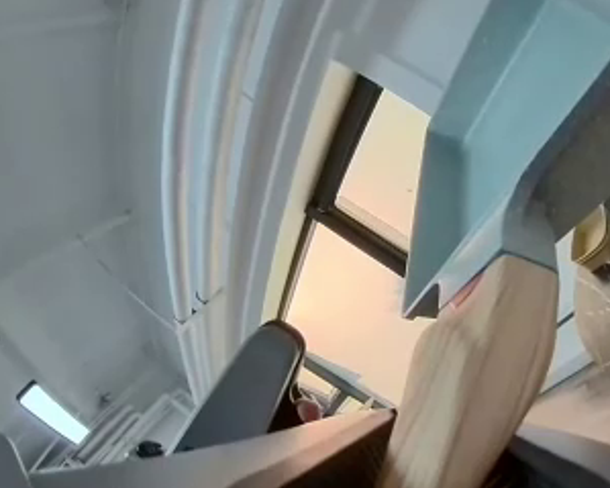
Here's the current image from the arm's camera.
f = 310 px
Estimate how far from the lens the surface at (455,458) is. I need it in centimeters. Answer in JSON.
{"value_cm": 5.4}

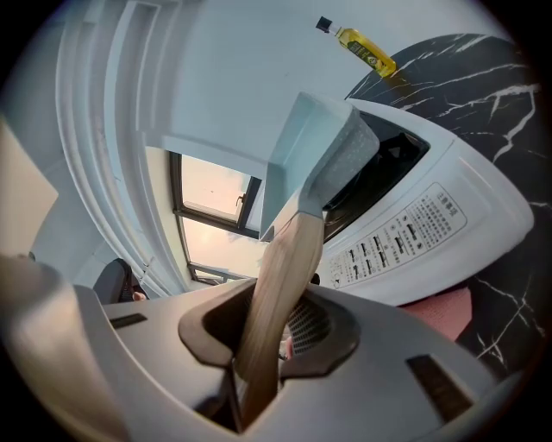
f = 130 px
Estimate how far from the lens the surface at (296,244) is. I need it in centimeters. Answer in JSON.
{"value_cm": 6.9}

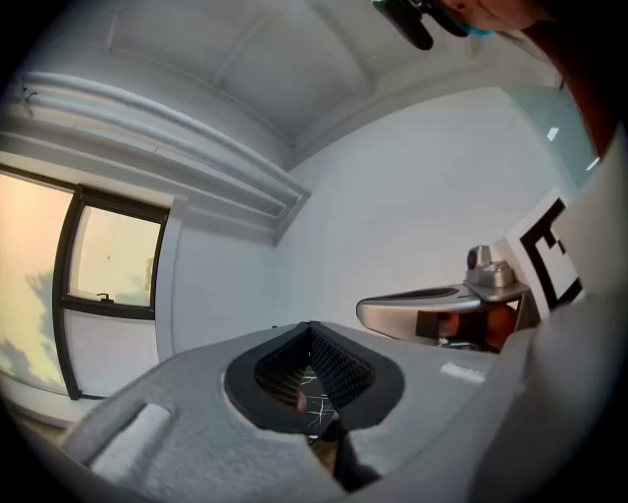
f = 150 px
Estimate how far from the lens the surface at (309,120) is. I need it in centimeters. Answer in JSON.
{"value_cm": 174.6}

